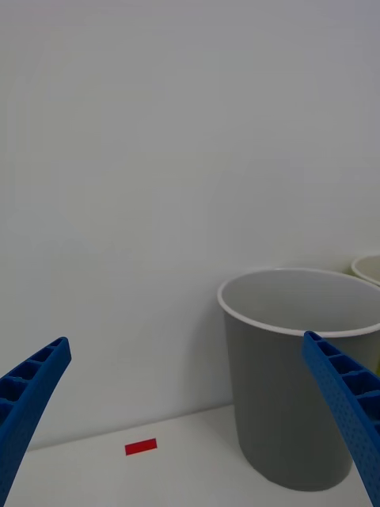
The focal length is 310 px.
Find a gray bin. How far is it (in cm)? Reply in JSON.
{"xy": [294, 372], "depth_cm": 32.0}
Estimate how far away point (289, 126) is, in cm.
44.3
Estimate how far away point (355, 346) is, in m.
0.303
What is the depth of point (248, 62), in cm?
41.0
